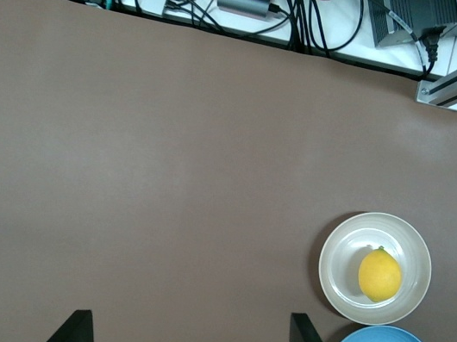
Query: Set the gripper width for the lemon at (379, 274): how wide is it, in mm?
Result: About 72 mm.
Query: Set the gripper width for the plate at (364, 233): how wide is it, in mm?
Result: About 199 mm.
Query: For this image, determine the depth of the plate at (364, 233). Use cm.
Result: About 60.0 cm.
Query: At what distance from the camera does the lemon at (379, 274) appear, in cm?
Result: Estimated at 54.7 cm.
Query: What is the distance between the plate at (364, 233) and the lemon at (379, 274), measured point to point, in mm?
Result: roughly 83 mm
